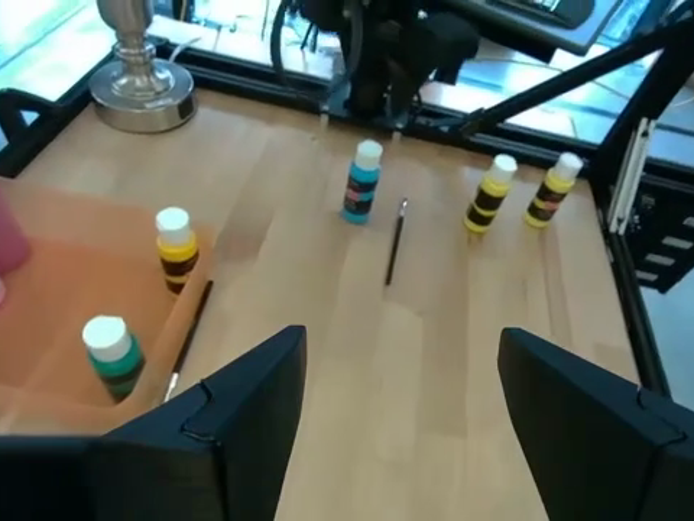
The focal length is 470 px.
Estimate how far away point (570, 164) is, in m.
0.546
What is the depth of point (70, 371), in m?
0.395
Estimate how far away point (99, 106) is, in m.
0.587
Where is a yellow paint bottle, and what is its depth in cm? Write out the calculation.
Location: (493, 188)
Edges: (473, 230), (510, 156)
Size in pixels = √((510 − 473)² + (230 − 156)²) = 83 px
Real size ≈ 10.0 cm
Distance from the camera = focal length × real size ÷ size in pixels = 470 × 10.0 ÷ 83 = 56.6 cm
